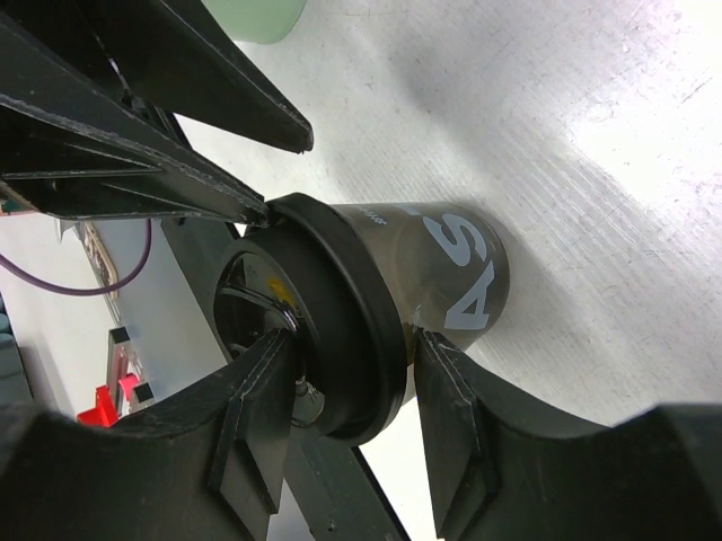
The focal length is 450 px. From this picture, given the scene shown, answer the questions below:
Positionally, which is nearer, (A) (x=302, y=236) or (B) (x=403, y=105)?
(A) (x=302, y=236)

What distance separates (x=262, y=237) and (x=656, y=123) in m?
0.131

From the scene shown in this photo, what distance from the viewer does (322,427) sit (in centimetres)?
12.9

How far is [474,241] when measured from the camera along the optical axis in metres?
0.170

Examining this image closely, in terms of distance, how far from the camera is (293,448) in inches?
3.11

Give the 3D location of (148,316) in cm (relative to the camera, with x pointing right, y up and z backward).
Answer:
(-31.8, -7.1, -66.9)

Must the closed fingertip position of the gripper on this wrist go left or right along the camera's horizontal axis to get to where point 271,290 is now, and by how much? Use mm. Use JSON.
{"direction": "left", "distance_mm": 24}

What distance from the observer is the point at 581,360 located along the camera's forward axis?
17.9cm

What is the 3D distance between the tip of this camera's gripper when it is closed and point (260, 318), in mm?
32

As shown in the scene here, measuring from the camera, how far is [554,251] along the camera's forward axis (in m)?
0.178

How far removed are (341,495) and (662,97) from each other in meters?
0.332

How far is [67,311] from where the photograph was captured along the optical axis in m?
0.919

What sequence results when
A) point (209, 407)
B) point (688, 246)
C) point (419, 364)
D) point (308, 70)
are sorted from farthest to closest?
point (308, 70) > point (688, 246) > point (419, 364) > point (209, 407)

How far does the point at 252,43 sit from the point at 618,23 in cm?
23.8

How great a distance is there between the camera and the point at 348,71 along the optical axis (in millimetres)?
241

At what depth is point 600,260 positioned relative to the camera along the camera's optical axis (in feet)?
0.541

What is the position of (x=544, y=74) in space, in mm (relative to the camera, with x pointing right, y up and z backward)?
(70, 73, -165)

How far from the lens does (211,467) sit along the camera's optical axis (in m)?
0.046

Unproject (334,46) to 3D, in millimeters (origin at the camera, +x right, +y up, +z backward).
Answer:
(-13, 123, -245)

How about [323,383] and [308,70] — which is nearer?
[323,383]

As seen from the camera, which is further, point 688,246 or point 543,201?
point 543,201

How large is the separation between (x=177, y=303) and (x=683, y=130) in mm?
532

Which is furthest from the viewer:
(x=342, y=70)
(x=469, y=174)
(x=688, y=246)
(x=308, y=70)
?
(x=308, y=70)

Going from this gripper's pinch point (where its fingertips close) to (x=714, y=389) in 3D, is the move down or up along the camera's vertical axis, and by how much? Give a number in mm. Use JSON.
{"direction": "down", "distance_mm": 22}

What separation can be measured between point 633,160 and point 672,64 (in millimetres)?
30

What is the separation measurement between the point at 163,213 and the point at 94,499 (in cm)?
13.5

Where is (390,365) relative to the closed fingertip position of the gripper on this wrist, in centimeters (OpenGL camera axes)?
(1.2, -0.8, 2.8)
